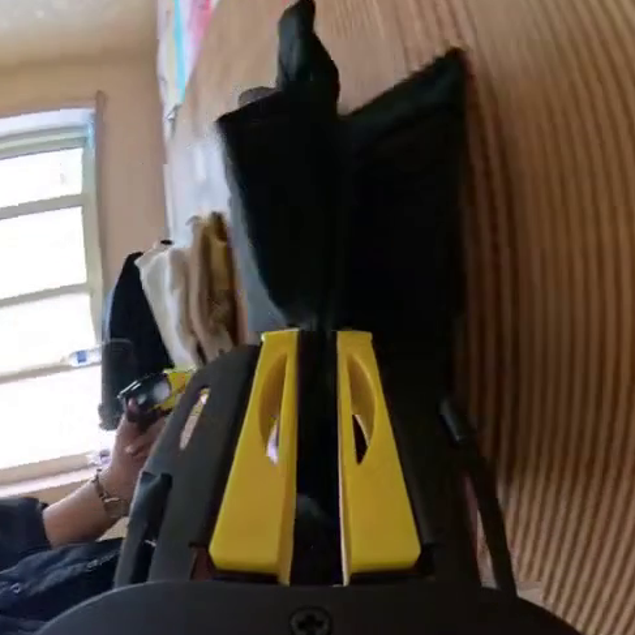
Comparing how far the spot at <104, 241> and the spot at <273, 34> are from the camera, the nearer is the spot at <273, 34>.
Of the spot at <78, 161> and the spot at <511, 523>, the more remote from the camera is the spot at <78, 161>.
Comparing the spot at <357, 97> and the spot at <0, 415>, the more distant object is the spot at <0, 415>.
The spot at <72, 390> sits one hundred sixty-five centimetres from the camera.
The distance from the spot at <104, 241> to the spot at <273, 34> is one hundred forty-nine centimetres.
The actual distance between the spot at <357, 97> and the spot at <0, 415> is close to two hundred twenty-eight centimetres.
